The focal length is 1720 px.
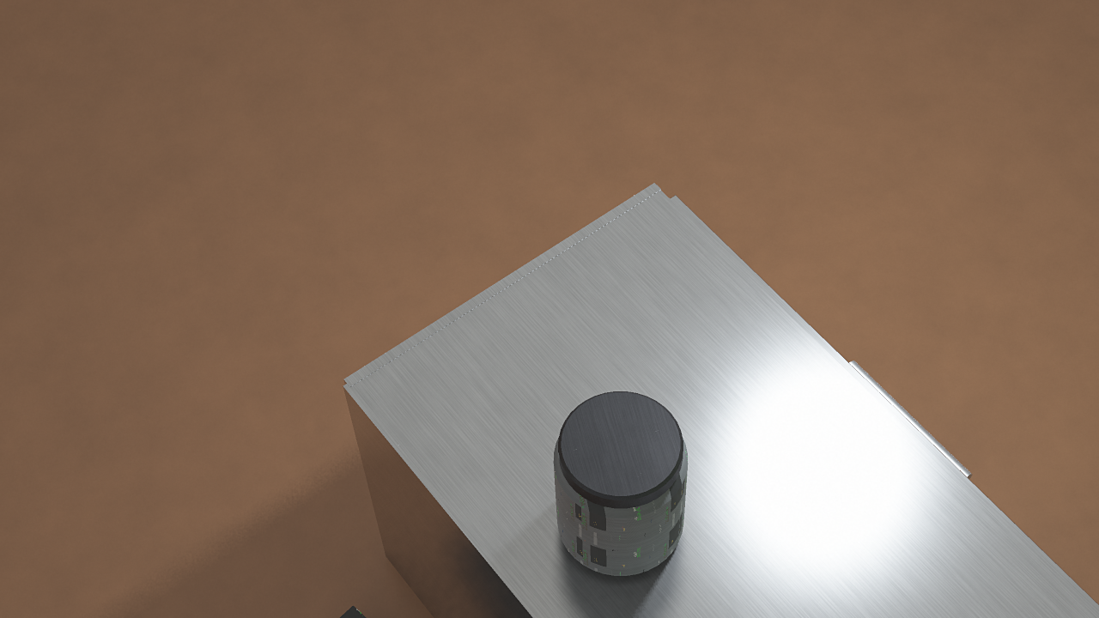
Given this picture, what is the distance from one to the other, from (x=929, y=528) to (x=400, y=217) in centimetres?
70.2

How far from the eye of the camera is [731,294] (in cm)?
129.3

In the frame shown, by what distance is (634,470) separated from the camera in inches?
42.78

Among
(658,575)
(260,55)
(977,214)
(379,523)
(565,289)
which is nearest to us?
(658,575)

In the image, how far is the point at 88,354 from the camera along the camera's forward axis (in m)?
1.62

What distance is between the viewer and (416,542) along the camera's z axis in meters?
1.34

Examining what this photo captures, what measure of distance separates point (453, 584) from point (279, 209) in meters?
0.54

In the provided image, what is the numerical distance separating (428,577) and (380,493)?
8.0 cm

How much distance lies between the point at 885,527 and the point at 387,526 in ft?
1.41

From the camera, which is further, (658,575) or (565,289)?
(565,289)

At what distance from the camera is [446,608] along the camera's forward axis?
1.39 metres

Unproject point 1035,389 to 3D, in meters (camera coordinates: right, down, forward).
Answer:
(0.441, 0.073, 1.565)

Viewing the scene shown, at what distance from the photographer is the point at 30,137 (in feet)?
5.81

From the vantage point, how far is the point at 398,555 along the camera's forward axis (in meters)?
1.44

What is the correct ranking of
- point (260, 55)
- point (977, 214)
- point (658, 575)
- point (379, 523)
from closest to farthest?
point (658, 575) → point (379, 523) → point (977, 214) → point (260, 55)

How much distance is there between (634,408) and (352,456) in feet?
1.64

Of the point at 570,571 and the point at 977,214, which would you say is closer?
the point at 570,571

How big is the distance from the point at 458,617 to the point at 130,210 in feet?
1.96

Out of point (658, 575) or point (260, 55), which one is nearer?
point (658, 575)

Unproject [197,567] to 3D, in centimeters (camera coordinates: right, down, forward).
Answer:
(-30.4, 22.4, 149.1)

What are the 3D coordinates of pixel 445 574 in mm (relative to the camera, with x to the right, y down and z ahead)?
(-80, 203, 1319)

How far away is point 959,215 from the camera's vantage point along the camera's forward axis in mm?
1678

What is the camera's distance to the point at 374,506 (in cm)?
141.0
